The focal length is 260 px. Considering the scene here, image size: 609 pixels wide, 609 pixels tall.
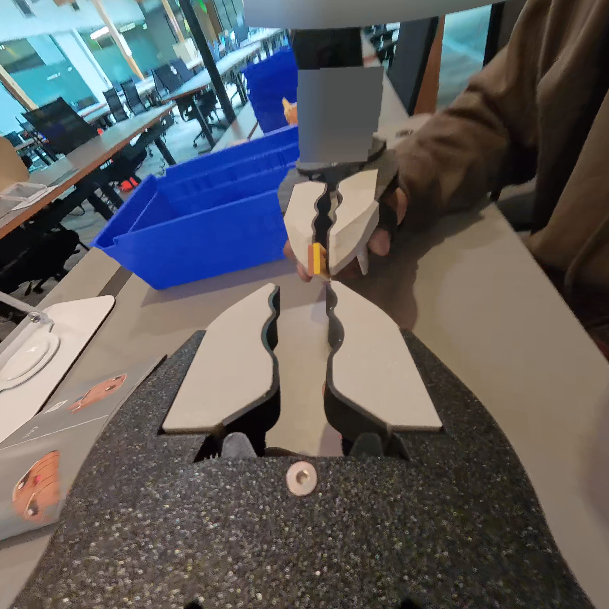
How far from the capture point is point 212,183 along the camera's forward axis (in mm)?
462

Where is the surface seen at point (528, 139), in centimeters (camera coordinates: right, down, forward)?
(25.0, -18.5, 28.5)

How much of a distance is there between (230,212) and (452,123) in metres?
0.28

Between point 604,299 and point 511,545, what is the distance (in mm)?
254

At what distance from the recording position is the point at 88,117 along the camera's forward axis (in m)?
4.21

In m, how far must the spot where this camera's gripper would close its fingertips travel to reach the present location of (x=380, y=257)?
0.21

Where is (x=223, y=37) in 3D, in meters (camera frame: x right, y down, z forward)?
(-1.561, -5.147, 4.921)

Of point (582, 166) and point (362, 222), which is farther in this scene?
point (582, 166)

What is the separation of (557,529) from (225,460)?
0.21 metres

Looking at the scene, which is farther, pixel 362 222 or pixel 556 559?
pixel 362 222

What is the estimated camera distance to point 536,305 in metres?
0.23

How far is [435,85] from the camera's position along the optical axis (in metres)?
1.38

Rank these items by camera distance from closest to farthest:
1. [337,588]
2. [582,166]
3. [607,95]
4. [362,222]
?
[337,588] < [362,222] < [607,95] < [582,166]

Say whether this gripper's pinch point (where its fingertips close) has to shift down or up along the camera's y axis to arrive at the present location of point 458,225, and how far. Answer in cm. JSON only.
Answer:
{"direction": "up", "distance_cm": 8.8}

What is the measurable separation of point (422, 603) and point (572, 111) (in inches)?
13.32

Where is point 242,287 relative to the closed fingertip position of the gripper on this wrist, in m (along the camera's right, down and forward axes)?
(-0.085, -0.014, 0.208)

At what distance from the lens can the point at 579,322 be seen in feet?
0.69

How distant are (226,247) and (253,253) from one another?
0.04 meters

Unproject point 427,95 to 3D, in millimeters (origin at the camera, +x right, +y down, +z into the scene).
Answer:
(677, -1153, 1408)

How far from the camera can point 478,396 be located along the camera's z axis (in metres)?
0.20

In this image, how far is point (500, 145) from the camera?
0.29 meters

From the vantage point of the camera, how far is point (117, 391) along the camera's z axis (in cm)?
25.3

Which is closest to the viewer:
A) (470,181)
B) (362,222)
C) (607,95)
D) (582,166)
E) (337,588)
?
(337,588)

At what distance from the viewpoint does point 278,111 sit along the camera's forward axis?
2.611 ft

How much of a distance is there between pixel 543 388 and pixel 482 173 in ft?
0.81

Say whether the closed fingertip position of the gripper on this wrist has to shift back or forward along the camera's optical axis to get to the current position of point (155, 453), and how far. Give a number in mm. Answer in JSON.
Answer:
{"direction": "back", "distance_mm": 86}

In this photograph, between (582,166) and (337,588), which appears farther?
(582,166)
